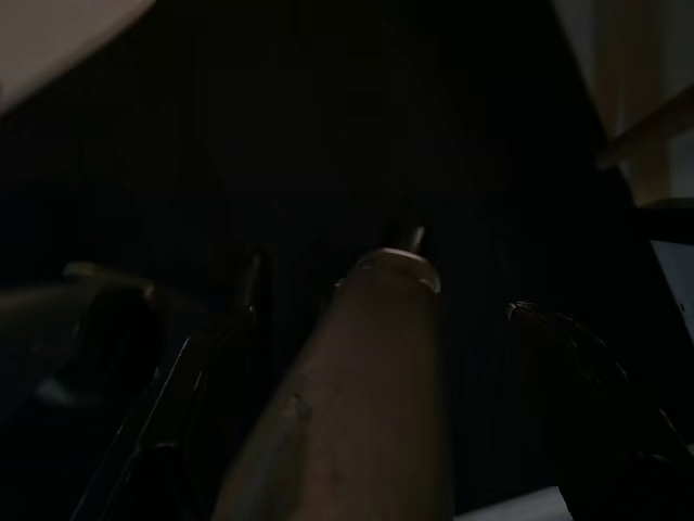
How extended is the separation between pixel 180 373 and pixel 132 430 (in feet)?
0.04

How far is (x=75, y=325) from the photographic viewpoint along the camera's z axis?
30.4 cm

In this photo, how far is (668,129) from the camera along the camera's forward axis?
44.6cm

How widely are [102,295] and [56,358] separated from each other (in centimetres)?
5.8

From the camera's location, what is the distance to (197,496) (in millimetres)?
70

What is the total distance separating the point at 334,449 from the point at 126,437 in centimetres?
6.3

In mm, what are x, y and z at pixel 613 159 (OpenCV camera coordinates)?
(331, -120, 545)

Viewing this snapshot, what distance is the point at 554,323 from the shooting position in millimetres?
90

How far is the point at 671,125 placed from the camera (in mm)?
439

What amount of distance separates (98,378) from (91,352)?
0.02 metres

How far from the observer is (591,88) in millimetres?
551

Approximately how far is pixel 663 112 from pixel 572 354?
1.610 ft

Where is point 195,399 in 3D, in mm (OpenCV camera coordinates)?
(-25, 24, 74)

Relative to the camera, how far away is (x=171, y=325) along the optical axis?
1.312 feet

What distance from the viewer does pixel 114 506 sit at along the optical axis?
6.1cm

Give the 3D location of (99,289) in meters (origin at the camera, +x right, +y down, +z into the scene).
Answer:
(-0.191, 0.026, 0.337)

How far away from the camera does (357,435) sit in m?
0.12

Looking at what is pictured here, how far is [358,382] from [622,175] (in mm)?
565
